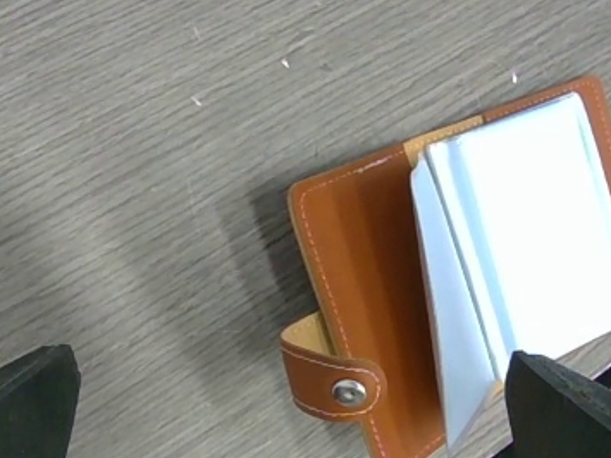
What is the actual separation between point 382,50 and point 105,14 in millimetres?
98

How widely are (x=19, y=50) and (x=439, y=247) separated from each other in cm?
15.3

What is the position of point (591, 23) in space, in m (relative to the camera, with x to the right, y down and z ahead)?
(0.117, -0.084, 0.309)

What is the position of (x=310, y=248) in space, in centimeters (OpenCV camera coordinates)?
(0.2, 0.6, 23.3)

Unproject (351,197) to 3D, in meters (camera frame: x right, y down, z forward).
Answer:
(0.015, -0.010, 0.242)

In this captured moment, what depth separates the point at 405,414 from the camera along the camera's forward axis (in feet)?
0.80

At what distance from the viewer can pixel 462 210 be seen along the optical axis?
0.908ft

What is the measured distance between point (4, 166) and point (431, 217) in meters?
0.14

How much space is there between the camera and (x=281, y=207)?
0.856 feet

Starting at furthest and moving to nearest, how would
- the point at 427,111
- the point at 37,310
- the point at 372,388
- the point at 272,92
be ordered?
the point at 427,111
the point at 272,92
the point at 37,310
the point at 372,388

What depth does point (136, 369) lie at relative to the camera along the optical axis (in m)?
0.24

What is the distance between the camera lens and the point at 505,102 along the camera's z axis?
0.962 ft

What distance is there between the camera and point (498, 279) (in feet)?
0.92

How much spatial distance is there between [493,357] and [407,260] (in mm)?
63

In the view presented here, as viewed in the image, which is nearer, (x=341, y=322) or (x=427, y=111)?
(x=341, y=322)

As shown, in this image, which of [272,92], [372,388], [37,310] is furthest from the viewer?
[272,92]

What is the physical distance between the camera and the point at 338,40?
10.59 inches

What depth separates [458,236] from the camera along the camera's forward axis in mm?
278

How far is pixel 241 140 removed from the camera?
0.26 m

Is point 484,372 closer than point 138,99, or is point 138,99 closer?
point 138,99

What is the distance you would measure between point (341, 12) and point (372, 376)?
0.13 m

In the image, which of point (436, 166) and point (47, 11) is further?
point (436, 166)
